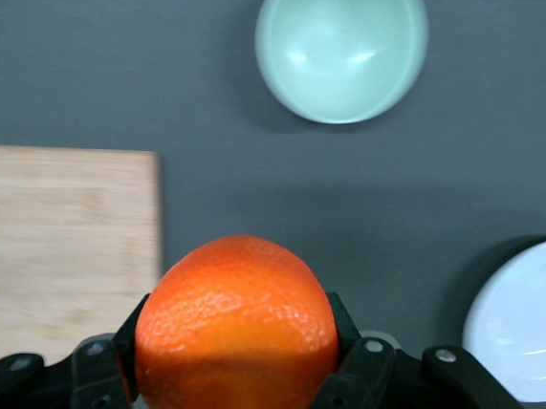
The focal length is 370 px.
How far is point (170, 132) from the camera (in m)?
0.36
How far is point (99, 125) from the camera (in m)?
0.35
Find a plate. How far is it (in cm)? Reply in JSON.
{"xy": [517, 322], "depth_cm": 43.6}
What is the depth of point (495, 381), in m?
0.09
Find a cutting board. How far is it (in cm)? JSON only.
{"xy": [60, 253], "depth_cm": 36.9}
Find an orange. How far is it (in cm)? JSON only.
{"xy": [235, 333], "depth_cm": 11.4}
